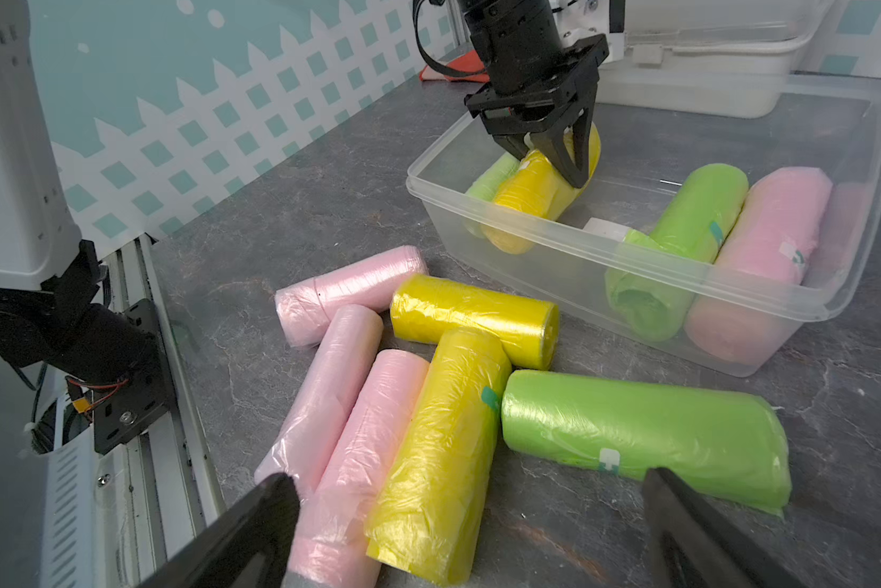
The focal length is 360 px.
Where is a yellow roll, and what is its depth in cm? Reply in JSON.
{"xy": [422, 527], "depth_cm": 18.1}
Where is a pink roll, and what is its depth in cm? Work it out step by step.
Location: (362, 283)
Edge pixels: (281, 322), (426, 267)
Size in pixels = √((426 - 281)² + (322 - 267)²) = 155 px
True size ≈ 13.8 cm
Distance from the camera = focal length × true size / size in pixels = 360 × 13.8 / 155 = 32.1 cm
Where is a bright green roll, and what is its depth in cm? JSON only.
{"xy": [624, 428], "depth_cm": 19.7}
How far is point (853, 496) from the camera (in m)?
0.188
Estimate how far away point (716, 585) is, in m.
0.068
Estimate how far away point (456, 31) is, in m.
0.817
